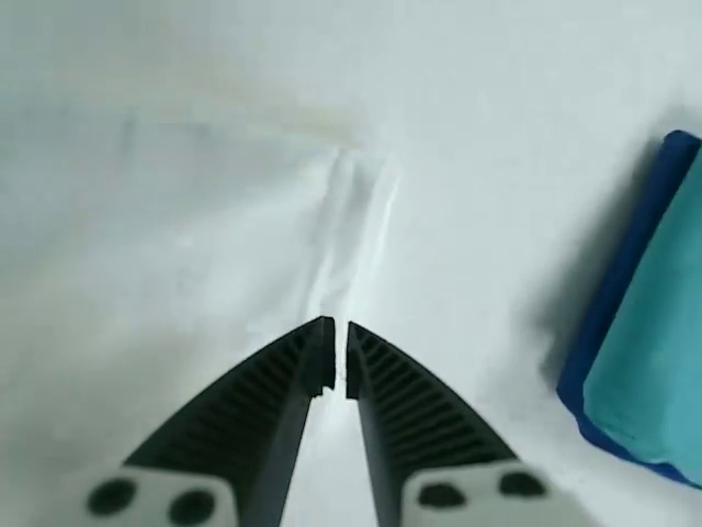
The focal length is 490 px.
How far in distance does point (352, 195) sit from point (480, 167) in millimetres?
57

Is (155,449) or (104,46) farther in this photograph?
(104,46)

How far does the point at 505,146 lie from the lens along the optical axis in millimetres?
214

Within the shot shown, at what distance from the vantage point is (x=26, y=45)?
206mm

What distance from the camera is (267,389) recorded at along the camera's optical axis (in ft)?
0.34

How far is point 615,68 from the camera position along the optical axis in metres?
0.21

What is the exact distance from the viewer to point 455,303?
22.6 cm

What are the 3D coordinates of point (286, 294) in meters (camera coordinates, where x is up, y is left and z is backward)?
(-0.014, 0.034, -0.225)

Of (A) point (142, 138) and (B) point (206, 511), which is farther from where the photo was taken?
(A) point (142, 138)

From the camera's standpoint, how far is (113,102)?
21.0cm

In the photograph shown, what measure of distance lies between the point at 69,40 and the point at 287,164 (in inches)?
4.04

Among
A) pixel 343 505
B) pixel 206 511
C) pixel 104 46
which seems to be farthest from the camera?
pixel 343 505

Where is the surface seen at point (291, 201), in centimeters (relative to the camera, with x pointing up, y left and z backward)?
(2.8, 3.1, -21.8)

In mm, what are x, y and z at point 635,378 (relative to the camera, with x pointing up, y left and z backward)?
(-43, -103, -187)

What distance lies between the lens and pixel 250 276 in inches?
8.79

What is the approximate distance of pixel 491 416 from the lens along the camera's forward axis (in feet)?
0.77

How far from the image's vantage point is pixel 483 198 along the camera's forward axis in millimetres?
217

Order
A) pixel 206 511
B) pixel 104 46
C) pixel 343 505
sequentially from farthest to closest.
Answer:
1. pixel 343 505
2. pixel 104 46
3. pixel 206 511

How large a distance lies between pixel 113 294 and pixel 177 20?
12.2cm

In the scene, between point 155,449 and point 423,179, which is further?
point 423,179

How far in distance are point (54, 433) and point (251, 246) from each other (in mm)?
133

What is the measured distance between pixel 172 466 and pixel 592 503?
234mm

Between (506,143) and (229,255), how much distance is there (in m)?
0.13
